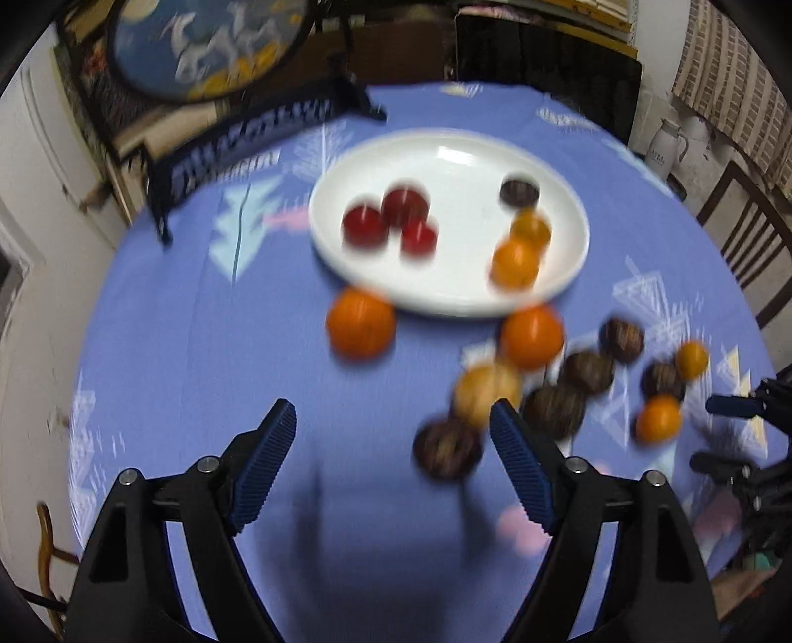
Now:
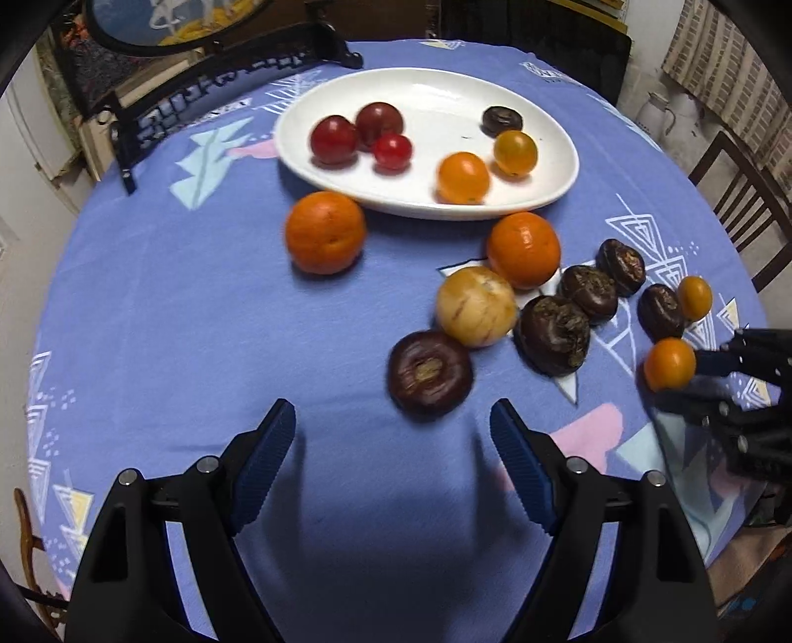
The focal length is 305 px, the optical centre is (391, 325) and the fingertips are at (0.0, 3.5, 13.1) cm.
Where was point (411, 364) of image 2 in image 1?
[433, 443]
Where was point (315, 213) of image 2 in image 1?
[352, 316]
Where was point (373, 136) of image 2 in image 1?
[401, 219]
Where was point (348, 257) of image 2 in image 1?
[380, 348]
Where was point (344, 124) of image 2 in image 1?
[373, 215]
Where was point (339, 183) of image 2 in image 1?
[371, 273]
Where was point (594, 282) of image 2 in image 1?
[592, 364]
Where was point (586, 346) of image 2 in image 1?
[580, 423]
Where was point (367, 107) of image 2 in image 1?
[393, 190]
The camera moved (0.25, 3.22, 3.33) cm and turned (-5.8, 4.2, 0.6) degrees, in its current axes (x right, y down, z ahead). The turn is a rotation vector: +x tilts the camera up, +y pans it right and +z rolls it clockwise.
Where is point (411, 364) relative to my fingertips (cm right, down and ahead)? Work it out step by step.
In image 1: (433, 443)
Lens distortion: too large to triangulate
Estimated depth ≈ 13.4 cm
Right of the camera = (x - centre x) × depth / focal length = (411 - 391) × 13.4 / 305 = 0.9 cm
Down from the camera = (y - centre y) × depth / focal length = (364 - 325) × 13.4 / 305 = 1.7 cm
Offset = (right, down, depth) - fingertips = (0.9, 1.7, 13.4) - (0.0, 3.5, 13.1) = (0.9, -1.8, 0.3) cm
Between the fingers? maybe
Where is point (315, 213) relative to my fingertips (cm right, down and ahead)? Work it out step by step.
In image 1: (352, 316)
Lens distortion: too large to triangulate
Estimated depth ≈ 14.5 cm
Right of the camera ≈ -3.9 cm
Down from the camera ≈ -5.7 cm
Offset = (right, down, depth) - fingertips = (-3.9, -5.7, 14.5) - (0.0, 3.5, 13.1) = (-3.9, -9.2, 1.4) cm
Between the fingers? no
